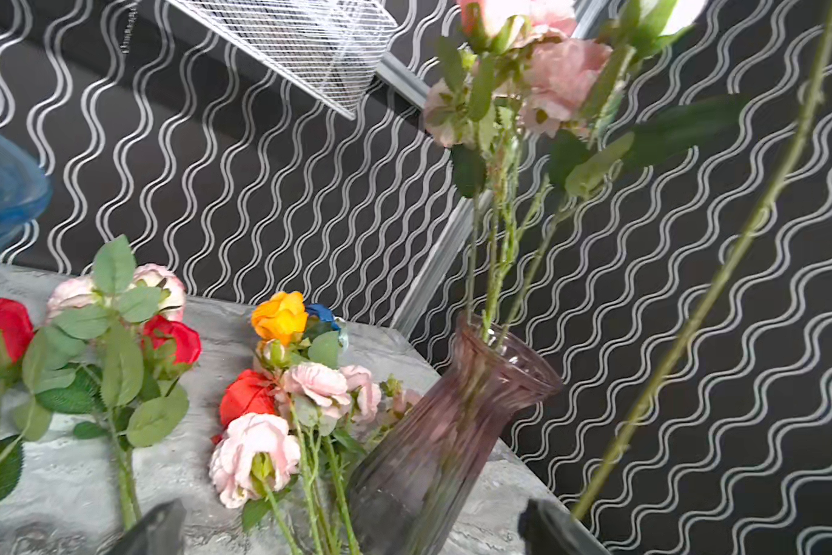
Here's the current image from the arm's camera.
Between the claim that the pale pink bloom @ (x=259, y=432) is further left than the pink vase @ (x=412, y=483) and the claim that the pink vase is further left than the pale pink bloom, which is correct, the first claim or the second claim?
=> the first claim
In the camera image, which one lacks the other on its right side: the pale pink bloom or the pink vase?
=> the pink vase
